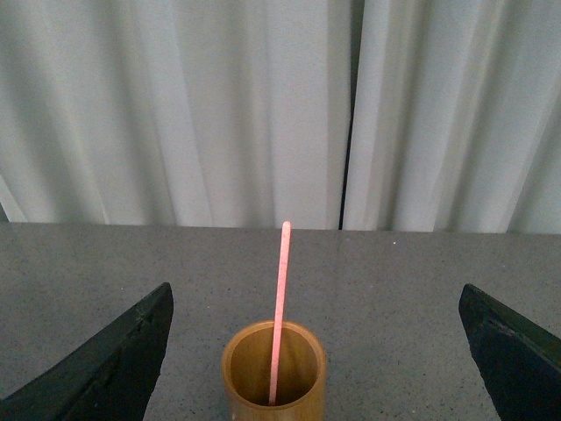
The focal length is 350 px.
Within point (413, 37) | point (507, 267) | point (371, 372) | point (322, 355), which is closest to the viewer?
point (322, 355)

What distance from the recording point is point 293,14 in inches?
18.67

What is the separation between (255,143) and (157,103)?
0.173m

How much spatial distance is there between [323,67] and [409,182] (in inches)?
10.15

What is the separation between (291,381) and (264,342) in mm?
51

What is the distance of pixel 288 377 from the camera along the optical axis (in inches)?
12.33

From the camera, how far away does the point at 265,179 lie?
650mm

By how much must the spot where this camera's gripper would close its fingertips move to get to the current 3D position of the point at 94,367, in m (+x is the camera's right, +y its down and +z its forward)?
(-0.044, 0.007, -0.033)

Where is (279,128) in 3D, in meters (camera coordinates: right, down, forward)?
(-0.003, -0.140, 0.567)

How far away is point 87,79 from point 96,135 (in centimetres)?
9.3

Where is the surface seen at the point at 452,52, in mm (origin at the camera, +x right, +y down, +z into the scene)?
(246, -233, 495)

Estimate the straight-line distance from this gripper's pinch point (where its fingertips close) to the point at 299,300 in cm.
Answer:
41.1

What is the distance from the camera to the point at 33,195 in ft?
2.227

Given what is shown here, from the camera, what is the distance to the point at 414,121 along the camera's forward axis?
57.3 cm

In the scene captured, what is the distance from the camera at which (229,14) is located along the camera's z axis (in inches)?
19.46

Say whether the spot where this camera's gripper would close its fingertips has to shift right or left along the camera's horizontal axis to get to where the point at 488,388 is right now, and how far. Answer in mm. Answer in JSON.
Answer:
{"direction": "right", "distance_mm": 45}

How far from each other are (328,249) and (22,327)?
1.515 ft

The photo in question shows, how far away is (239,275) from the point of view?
0.547 m

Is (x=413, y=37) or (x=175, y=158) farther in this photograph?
(x=175, y=158)

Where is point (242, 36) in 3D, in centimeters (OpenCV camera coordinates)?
(-5.7, -26.5, 51.6)

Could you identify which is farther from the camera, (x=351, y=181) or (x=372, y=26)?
(x=351, y=181)

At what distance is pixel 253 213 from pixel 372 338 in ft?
1.115

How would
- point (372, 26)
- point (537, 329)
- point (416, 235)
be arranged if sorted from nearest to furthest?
point (537, 329), point (372, 26), point (416, 235)

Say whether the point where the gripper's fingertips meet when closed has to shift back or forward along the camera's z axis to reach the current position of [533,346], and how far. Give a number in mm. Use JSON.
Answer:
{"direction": "back", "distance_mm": 27}

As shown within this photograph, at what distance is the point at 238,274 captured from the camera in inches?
21.62

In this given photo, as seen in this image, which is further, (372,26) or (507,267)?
(507,267)

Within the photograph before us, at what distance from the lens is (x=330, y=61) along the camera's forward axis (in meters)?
0.501
